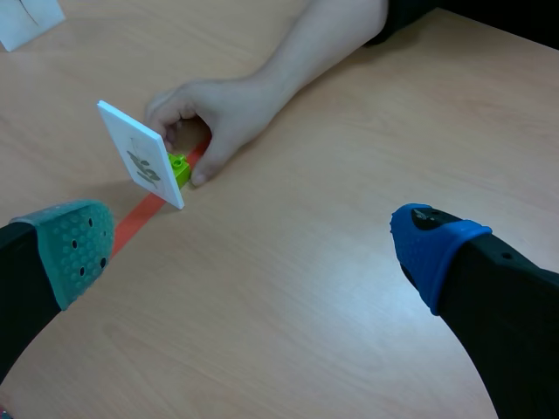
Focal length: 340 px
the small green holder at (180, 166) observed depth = 13.2 in.
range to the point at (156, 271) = 12.0 in.
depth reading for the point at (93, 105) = 15.6 in.
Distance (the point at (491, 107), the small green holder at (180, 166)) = 15.5 in.
